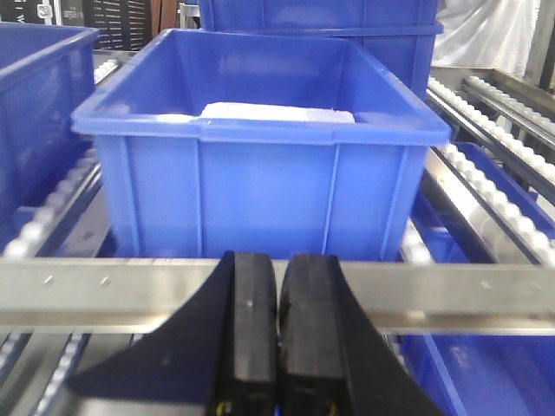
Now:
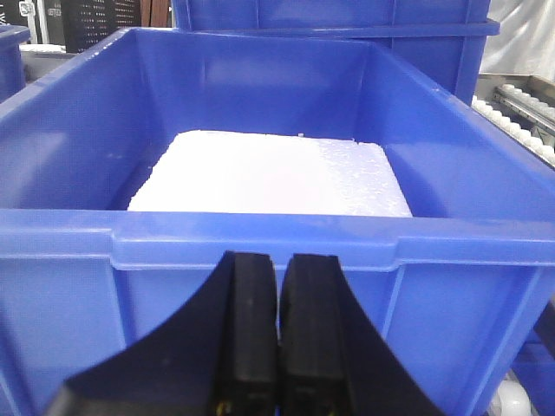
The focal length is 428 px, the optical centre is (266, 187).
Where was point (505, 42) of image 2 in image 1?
[468, 38]
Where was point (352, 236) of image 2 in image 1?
[311, 126]
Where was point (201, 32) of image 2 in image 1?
[221, 32]
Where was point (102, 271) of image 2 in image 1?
[193, 146]
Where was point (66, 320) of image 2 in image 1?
[171, 176]
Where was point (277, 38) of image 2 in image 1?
[278, 36]
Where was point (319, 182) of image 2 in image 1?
hidden
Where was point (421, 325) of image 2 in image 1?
[351, 185]
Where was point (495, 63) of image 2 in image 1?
[461, 57]
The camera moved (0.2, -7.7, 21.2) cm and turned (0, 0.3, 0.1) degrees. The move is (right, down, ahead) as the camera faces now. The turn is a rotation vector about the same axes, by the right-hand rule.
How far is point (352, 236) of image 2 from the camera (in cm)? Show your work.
Match in image 1: (311, 126)
Lens distortion: small
Corrected for the turn = (311, 126) rotated by (0, -0.3, -0.1) degrees = (309, 126)
Shift in y = 126 - 236 = -110 px
Pixels from centre = 126 - 187 = -61 px
Depth = (focal length × move down - pixels from centre × move ahead) / shift = (428 × (-7.7) - (-61) × 21.2) / (-110) = (-3295.6 - (-1293.2)) / (-110) = -2002.4 / (-110) = 18.2 cm
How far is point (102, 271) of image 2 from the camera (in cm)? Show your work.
Match in image 1: (193, 146)
Lens distortion: small
Corrected for the turn = (193, 146) rotated by (0, -0.3, -0.1) degrees = (191, 146)
Shift in y = 146 - 271 = -125 px
Pixels from centre = 146 - 187 = -41 px
Depth = (focal length × move down - pixels from centre × move ahead) / shift = (428 × (-7.7) - (-41) × 21.2) / (-125) = (-3295.6 - (-869.2)) / (-125) = -2426.4 / (-125) = 19.4 cm
